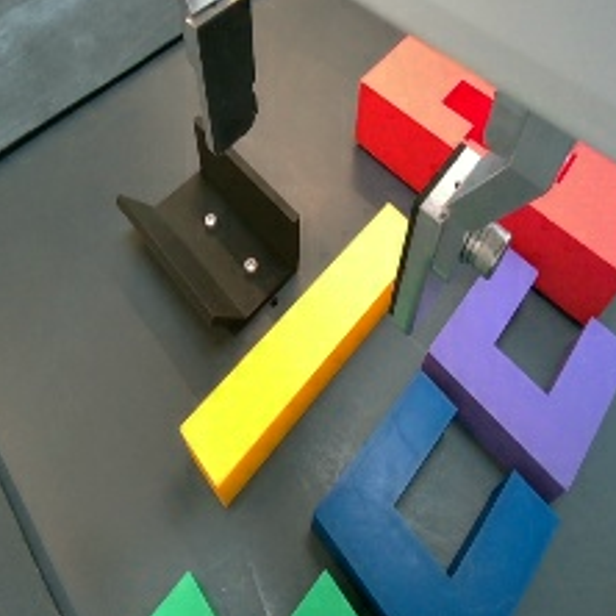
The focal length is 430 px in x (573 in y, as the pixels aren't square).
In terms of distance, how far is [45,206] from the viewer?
1.228 ft

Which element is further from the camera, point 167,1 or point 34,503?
point 167,1

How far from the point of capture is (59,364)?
31.2 cm

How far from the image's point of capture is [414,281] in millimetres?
132

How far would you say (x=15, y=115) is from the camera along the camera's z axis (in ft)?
1.29

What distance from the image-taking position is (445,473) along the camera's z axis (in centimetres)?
29.0

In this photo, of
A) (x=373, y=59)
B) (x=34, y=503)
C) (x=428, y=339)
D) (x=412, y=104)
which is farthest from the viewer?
(x=373, y=59)

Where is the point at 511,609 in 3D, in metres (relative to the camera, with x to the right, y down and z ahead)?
(0.107, 0.118, 0.232)

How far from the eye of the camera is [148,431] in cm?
29.4

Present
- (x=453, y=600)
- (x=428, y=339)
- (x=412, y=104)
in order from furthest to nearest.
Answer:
(x=412, y=104)
(x=428, y=339)
(x=453, y=600)

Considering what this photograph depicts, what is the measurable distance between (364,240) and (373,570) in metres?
0.17

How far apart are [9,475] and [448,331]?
0.30m

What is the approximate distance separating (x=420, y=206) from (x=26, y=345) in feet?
1.04

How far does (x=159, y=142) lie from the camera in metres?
0.41

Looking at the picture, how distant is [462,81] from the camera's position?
0.38 meters

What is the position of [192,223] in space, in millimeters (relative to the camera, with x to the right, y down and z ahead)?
(-98, -54, 363)

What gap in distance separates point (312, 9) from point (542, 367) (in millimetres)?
392

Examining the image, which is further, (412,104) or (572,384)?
(412,104)

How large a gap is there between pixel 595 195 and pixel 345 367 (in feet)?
0.68

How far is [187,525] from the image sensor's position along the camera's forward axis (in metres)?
0.27

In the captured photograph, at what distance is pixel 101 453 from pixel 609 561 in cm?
32.6

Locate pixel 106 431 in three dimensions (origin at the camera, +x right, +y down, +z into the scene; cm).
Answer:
(-13.9, 6.4, 29.3)
